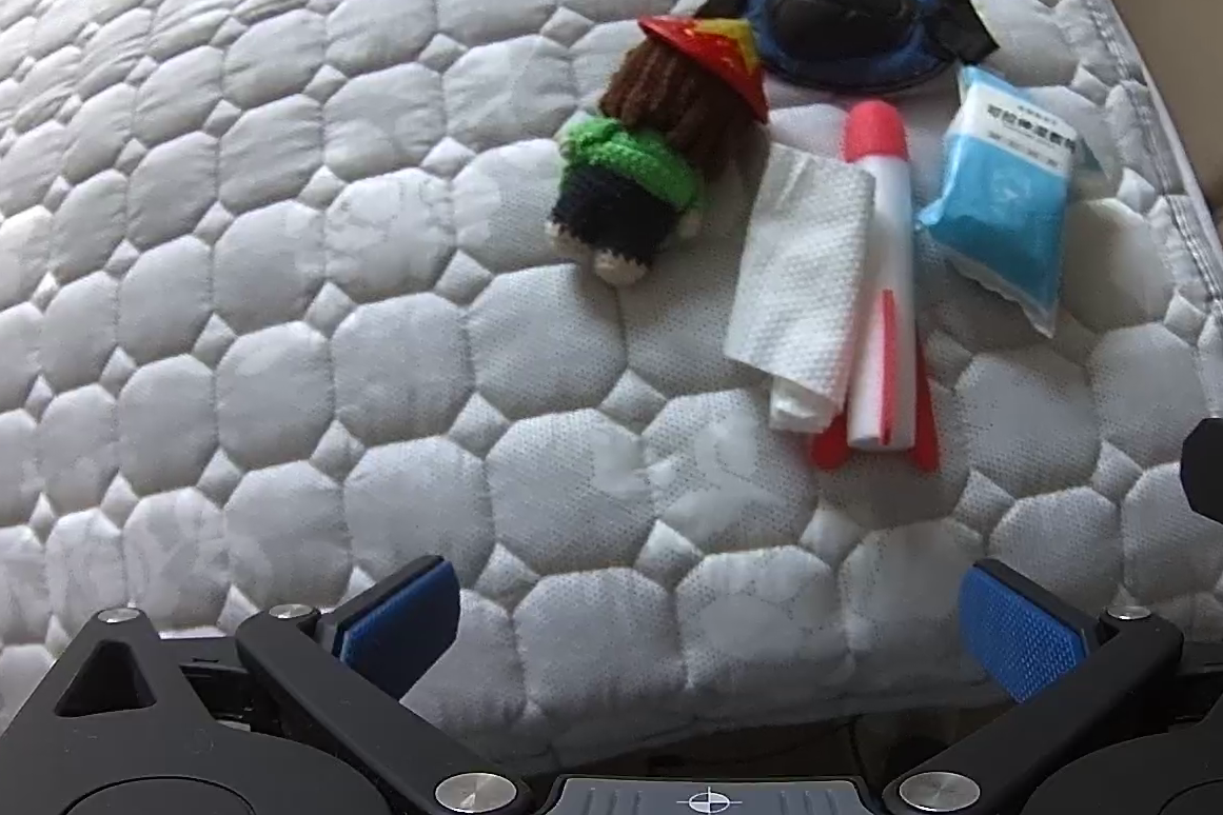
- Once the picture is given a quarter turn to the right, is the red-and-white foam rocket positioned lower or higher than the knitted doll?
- Lower
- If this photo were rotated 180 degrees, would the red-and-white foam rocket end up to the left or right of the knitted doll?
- Left
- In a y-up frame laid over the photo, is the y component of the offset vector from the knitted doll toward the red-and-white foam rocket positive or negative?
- Negative
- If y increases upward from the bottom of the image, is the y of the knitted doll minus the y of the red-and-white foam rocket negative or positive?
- Positive
